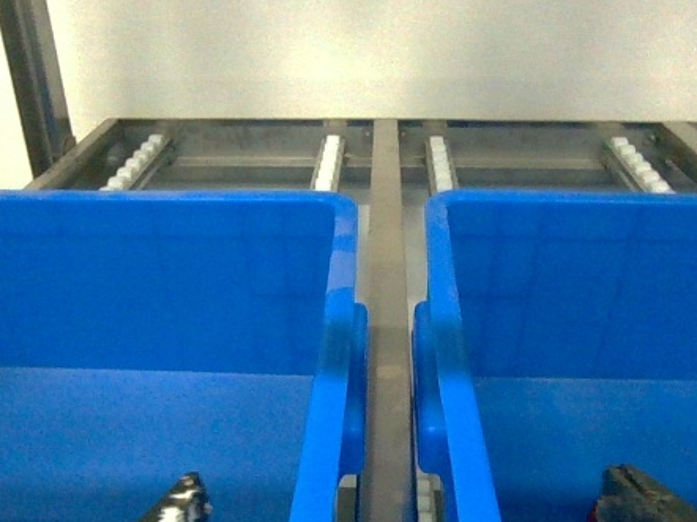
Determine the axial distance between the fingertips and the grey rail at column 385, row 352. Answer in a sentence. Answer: Only counting the approach direction, the grey rail at column 385, row 352 is forward of the fingertip plane by 37.5cm.
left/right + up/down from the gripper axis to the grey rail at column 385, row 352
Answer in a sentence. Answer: The in-plane displacement from the gripper axis to the grey rail at column 385, row 352 amounts to 2.0cm right and 19.4cm down.
